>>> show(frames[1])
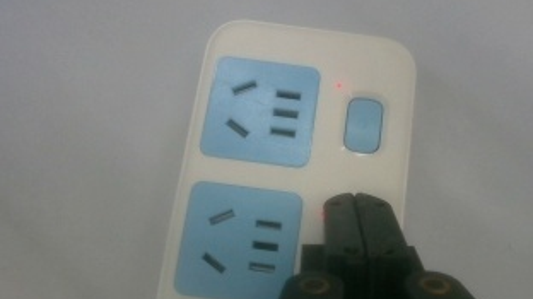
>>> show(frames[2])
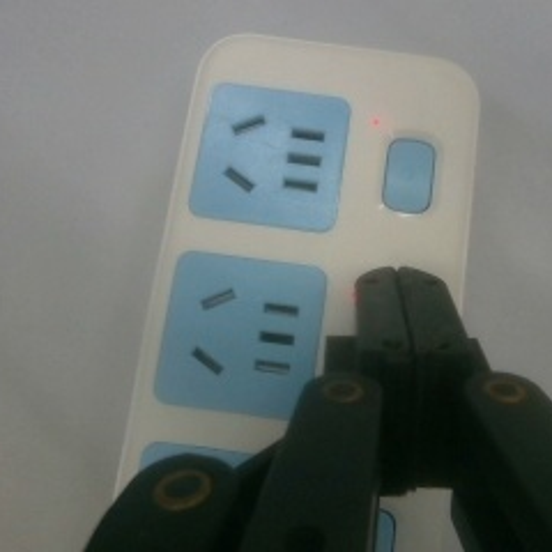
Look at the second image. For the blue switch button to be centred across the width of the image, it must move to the left.
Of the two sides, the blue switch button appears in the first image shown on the right.
